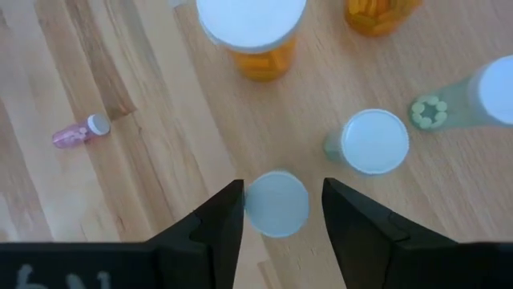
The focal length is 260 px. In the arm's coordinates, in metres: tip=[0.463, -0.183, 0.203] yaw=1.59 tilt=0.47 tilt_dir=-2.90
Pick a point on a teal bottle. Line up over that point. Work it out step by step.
Teal bottle: pixel (276, 203)
Spot straight below the gripper: (285, 189)
Error right in the picture ≈ -0.003 m
Error up in the picture ≈ -0.004 m
Picture right, in the arm's axes = (cos(yaw), sin(yaw)) = (cos(1.59), sin(1.59)) = (-0.019, 1.000)
Picture up, in the arm's axes = (-sin(yaw), cos(yaw)) = (-1.000, -0.019)
Move = error right × picture right + error up × picture up = -0.003 × (-0.019, 1.000) + (-0.004) × (-1.000, -0.019) = (0.004, -0.003) m
Goal = tip + move = (0.463, -0.183) + (0.004, -0.003) = (0.467, -0.186) m
Length of the move = √(0.004² + (-0.003)²) = 0.005 m
Lined up already (within 0.02 m)? 0.005 < 0.02, so yes
